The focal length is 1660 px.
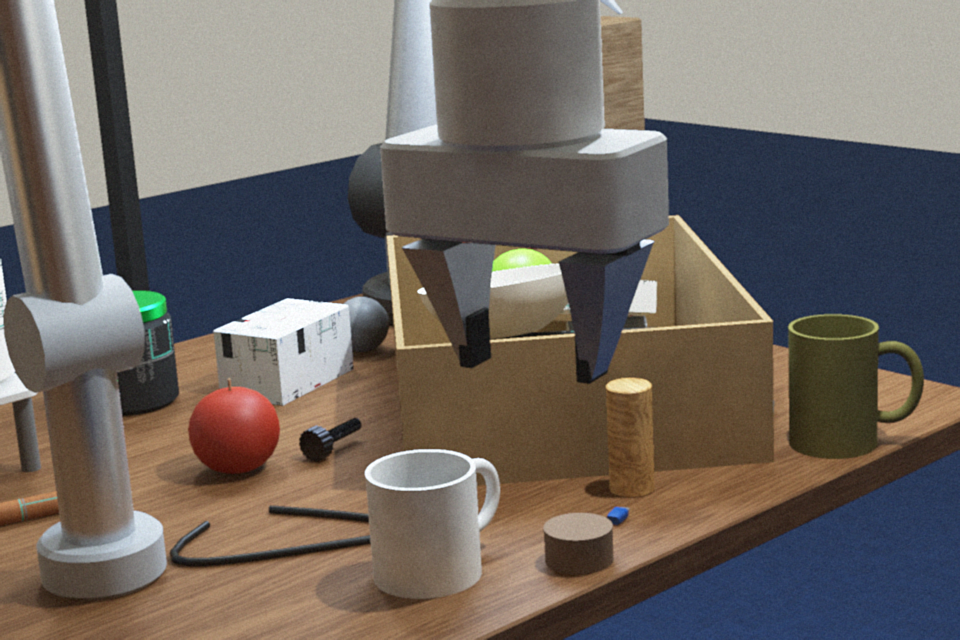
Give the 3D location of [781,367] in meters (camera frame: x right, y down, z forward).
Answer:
(0.289, 0.046, 1.589)

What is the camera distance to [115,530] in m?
1.178

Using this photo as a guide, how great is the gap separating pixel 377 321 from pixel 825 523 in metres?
1.527

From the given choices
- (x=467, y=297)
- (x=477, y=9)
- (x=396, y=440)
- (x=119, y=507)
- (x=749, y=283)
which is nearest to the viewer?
(x=477, y=9)

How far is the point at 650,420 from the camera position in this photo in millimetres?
1288

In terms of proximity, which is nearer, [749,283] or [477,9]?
[477,9]

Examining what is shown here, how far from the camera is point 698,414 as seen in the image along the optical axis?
4.386 feet

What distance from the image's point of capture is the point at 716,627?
8.585ft

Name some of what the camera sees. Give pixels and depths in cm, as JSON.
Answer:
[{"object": "cylinder", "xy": [630, 437], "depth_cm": 128.3}, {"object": "box", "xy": [285, 349], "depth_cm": 155.6}]

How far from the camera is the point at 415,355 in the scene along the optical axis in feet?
4.284

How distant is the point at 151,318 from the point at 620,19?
185.3cm

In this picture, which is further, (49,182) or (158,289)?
(158,289)

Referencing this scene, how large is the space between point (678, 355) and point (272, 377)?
426 mm

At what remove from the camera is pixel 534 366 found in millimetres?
1316

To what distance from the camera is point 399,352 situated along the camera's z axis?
1.304m

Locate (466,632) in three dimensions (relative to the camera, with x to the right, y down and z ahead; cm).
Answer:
(-0.9, 20.6, 109.1)

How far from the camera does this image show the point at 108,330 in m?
1.139

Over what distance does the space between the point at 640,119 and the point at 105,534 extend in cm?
223.8
